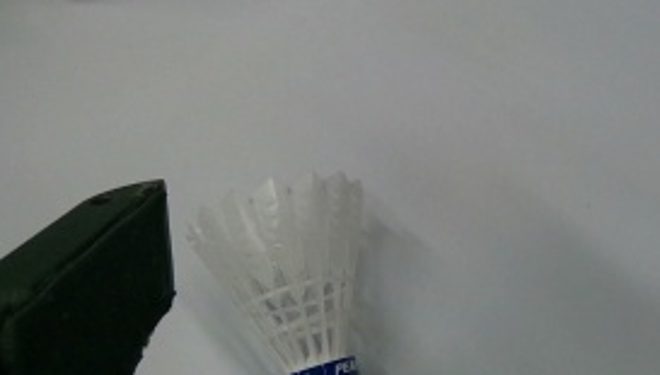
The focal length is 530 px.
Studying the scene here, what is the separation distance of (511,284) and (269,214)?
0.308ft

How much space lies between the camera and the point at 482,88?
25.1 centimetres

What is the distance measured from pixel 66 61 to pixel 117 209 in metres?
0.283

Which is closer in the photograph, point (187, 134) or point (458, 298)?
point (458, 298)

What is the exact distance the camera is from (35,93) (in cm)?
29.9

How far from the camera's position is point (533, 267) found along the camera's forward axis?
194 mm

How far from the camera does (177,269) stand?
0.219 m

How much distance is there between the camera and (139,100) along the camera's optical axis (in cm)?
28.3

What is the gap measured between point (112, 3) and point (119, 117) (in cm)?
10.7

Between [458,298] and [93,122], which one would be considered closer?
[458,298]

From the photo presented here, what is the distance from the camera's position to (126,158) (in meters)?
0.261

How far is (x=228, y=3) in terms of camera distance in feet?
1.061

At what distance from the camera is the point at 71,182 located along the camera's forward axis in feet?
0.843

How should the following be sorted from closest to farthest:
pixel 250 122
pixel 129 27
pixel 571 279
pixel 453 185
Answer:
1. pixel 571 279
2. pixel 453 185
3. pixel 250 122
4. pixel 129 27

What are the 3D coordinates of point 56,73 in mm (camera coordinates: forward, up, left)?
(307, 65, 154)

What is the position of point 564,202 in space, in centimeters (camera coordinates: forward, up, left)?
(20.8, -0.6, -9.6)

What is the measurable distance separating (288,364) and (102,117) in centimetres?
17.8

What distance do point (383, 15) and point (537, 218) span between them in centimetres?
15.2

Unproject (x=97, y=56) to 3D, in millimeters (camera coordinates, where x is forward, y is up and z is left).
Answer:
(310, 76, 133)

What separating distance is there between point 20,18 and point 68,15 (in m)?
0.033

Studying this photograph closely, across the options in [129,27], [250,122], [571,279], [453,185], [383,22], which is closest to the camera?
[571,279]

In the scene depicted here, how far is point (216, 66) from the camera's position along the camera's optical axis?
0.953 ft
